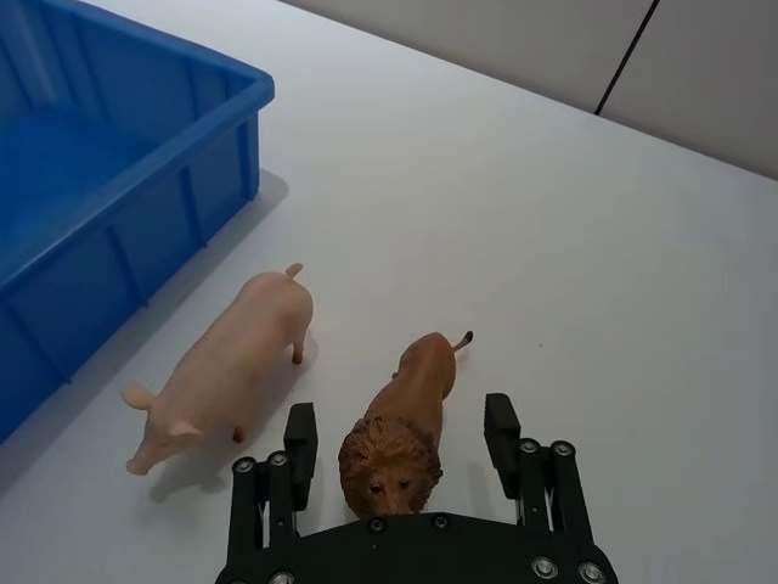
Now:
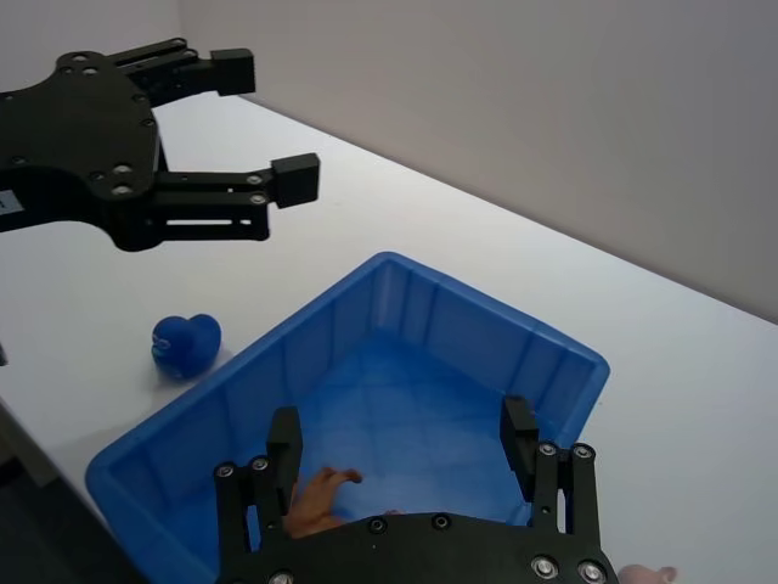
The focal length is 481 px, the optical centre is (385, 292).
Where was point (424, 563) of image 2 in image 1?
on the gripper
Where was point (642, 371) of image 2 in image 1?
[379, 133]
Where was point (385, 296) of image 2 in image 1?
[38, 50]
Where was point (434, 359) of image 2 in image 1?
[122, 130]
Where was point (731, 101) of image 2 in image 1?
out of view
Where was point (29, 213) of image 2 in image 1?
out of view
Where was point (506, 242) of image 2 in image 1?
[255, 26]
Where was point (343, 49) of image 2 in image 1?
out of view
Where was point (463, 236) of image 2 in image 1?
[202, 21]
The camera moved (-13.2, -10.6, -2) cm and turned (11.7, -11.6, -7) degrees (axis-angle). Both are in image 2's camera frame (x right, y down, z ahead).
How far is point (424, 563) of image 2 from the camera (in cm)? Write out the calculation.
Same point in image 1: it moves with the camera, so can't triangulate
Depth by eye ≈ 10.1 cm
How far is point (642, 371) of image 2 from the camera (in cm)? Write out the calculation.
Same point in image 1: (379, 133)
Lens distortion: small
Corrected for the turn = (379, 133) rotated by (-11.7, 11.6, 7) degrees = (489, 241)
Disparity in x = 489 - 642 = -153 px
Pixels from centre = 489 - 385 = 104 px
Depth = (focal length · move right - pixels from centre · move ahead) / disparity = (481 · (-13.2) - 104 · (-2)) / (-153) = (-6349.2 - (-208)) / (-153) = -6141.2 / (-153) = 40.1 cm
